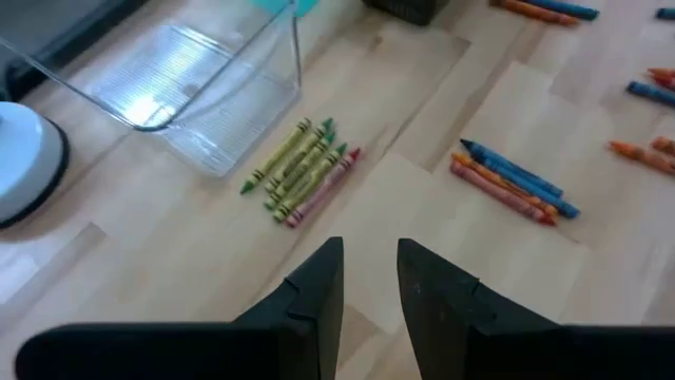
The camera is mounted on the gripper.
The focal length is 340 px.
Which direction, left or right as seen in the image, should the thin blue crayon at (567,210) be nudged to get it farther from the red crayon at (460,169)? Right
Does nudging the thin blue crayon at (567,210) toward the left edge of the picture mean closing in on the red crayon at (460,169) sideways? Yes
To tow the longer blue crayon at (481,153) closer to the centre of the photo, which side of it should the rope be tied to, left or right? Left
